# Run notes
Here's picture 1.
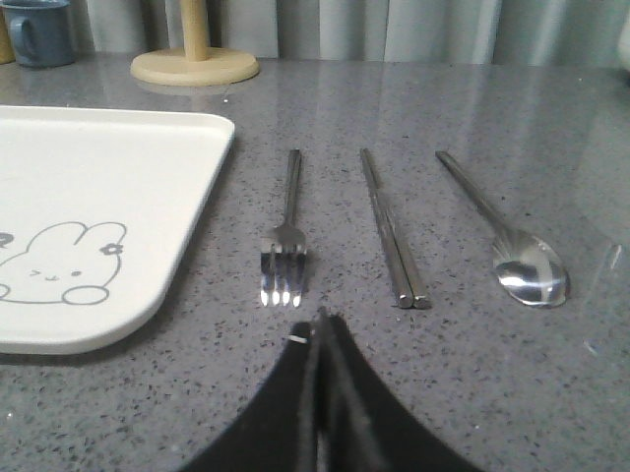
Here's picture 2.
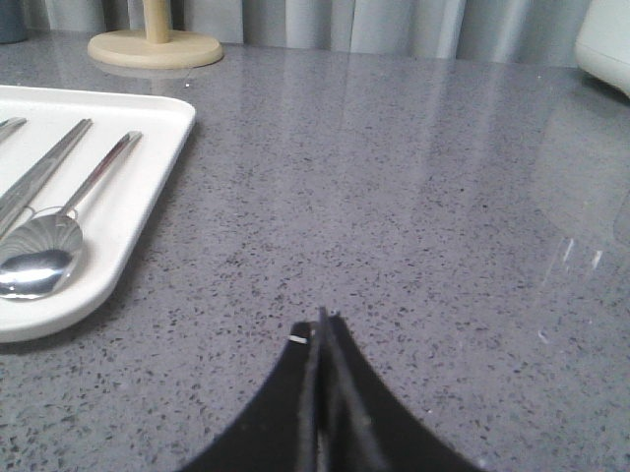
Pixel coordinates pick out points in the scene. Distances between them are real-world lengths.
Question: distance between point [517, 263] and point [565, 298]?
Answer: 0.030 m

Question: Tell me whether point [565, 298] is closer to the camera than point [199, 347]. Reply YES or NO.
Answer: NO

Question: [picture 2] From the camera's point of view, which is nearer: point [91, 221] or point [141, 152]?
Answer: point [91, 221]

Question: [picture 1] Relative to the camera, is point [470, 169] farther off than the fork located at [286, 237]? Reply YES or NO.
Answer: YES

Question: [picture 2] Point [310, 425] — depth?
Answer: 0.072 m

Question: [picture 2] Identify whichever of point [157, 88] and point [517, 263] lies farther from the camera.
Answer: point [157, 88]

